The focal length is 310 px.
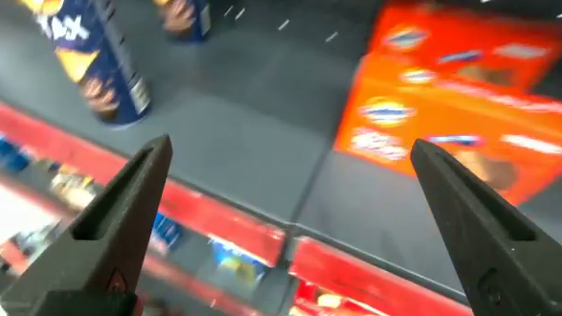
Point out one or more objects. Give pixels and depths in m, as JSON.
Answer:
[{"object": "chip can", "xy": [96, 60], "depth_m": 0.265}, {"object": "orange box", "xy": [464, 108], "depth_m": 0.220}]

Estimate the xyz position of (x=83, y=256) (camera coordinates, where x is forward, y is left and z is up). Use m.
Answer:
(0.068, 0.044, -0.022)

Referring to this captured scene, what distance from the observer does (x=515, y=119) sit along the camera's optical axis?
0.21m

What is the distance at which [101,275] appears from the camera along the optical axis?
0.07 metres

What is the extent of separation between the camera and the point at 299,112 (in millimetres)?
348

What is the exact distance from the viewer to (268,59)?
1.318 feet

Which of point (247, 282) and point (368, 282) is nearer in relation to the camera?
point (368, 282)

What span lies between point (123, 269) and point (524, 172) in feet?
0.89

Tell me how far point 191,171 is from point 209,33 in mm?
232

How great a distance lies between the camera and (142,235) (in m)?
0.09

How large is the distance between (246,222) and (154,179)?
17.3 cm

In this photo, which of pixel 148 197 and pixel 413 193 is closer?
pixel 148 197

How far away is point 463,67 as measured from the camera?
29.8 centimetres

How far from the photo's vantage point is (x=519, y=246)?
74mm

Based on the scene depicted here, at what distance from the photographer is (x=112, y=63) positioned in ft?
0.90

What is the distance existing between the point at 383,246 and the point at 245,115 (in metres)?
0.19

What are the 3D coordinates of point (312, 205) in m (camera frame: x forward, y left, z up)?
(0.277, -0.028, -0.042)
